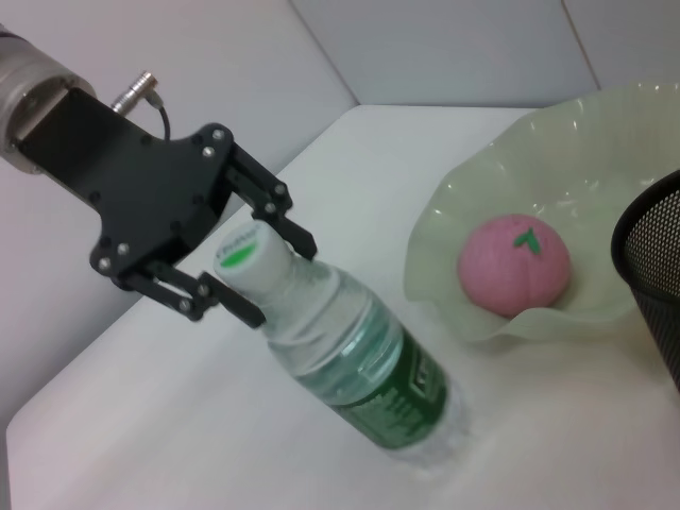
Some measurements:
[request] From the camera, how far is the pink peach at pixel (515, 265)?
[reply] Around 38.1 centimeters.
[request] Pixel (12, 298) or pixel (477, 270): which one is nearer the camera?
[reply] The closer one is pixel (477, 270).
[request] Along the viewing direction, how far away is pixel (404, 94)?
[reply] About 77.3 centimeters.
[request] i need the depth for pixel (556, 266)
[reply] 38.4 centimeters.
